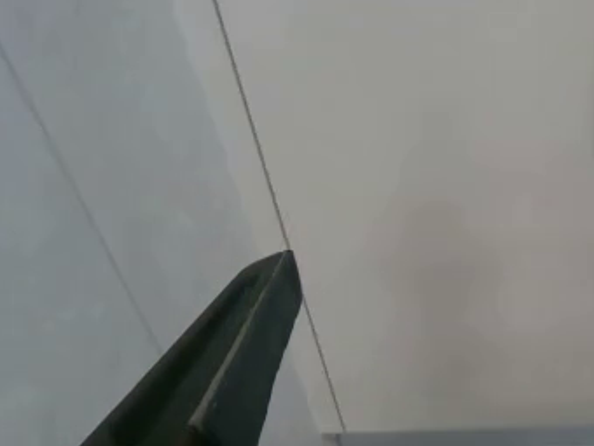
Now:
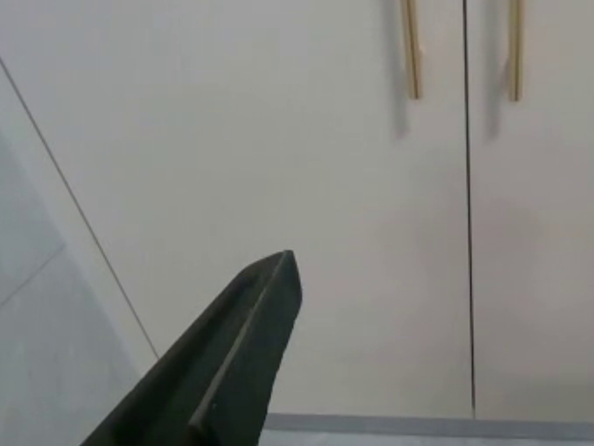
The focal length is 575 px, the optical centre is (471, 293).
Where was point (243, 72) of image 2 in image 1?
[471, 104]
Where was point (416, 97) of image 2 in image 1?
out of view
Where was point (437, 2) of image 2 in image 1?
out of view
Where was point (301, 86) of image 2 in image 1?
[521, 113]
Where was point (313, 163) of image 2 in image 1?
[519, 184]
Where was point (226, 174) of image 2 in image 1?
[435, 200]
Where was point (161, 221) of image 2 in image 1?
[365, 250]
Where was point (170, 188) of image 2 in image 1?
[380, 217]
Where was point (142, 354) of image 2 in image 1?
[314, 384]
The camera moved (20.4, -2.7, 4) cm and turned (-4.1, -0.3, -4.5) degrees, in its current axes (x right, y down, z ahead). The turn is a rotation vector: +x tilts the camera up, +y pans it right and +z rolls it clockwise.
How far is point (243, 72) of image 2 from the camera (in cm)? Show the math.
In image 1: (471, 104)
Lens distortion: small
Corrected for the turn = (471, 104) rotated by (4.1, 0.3, 4.5) degrees = (491, 58)
Shift in x = 491 - 243 = 248 px
Pixels from centre = 491 - 471 = 20 px
Depth = (focal length · move right - pixels from centre · move ahead) / shift = (575 · 20.4 - 20 · 4) / 248 = (11730 - 80) / 248 = 11650 / 248 = 47.0 cm
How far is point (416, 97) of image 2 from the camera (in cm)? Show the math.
In image 1: out of view, so can't triangulate
Depth by eye ≈ 47.2 cm
